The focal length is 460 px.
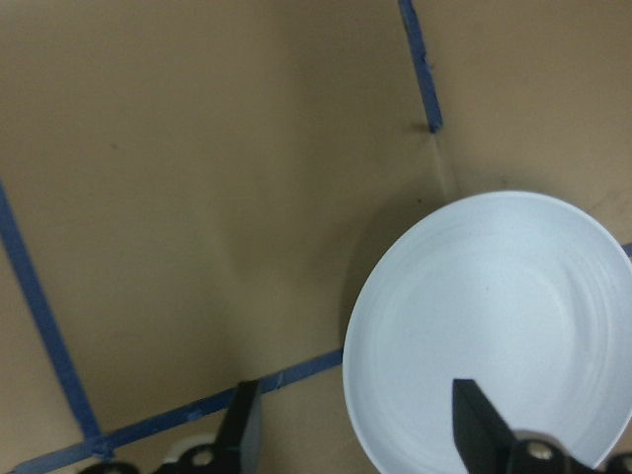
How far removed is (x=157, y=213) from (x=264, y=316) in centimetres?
8.7

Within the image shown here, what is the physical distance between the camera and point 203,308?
27.1 centimetres

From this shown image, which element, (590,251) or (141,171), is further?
(590,251)

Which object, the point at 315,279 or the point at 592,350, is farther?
the point at 592,350

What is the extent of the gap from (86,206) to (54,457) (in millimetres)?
143

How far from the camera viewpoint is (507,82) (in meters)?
0.30

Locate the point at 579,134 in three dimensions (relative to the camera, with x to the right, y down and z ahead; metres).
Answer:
(0.180, -0.071, 0.317)

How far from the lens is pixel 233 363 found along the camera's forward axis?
27.7cm

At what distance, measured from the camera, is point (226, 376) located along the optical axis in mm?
276

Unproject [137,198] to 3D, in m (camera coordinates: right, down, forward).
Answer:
(-0.103, -0.021, 0.258)

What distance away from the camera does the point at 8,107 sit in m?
0.24

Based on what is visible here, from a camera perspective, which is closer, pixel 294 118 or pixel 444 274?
pixel 294 118

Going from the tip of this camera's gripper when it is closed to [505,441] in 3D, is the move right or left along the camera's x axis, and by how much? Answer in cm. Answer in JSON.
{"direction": "right", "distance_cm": 3.4}

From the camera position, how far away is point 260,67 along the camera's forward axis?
265mm

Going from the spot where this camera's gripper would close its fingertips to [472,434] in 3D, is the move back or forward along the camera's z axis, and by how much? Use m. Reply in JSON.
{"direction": "back", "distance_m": 0.029}

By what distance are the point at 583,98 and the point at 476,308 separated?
6.46 inches

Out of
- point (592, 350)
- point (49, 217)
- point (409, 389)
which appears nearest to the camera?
point (49, 217)

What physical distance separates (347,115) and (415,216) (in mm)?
77

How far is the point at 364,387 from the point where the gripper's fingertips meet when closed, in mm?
120

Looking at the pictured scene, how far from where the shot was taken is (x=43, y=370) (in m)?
0.26

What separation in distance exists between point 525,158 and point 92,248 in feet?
0.91

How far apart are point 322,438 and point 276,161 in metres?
0.18

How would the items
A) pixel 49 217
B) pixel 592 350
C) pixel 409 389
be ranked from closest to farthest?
pixel 49 217 → pixel 409 389 → pixel 592 350

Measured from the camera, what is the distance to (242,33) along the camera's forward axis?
0.26 meters

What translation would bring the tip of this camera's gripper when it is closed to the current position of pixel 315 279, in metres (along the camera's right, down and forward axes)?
(-0.015, -0.031, 0.123)

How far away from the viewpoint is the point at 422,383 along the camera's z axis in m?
0.30

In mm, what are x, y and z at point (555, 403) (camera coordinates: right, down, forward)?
(166, 118, 321)
